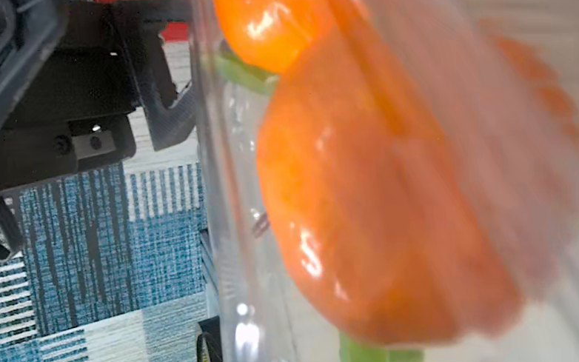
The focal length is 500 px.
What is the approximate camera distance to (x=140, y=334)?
82.0cm

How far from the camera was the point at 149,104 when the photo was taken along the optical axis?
21.8cm

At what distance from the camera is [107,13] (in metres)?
0.22

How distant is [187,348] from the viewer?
86.8 centimetres

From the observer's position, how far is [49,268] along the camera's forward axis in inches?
28.35

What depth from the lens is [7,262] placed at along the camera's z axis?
69.1 cm

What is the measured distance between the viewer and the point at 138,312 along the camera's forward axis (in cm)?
80.5
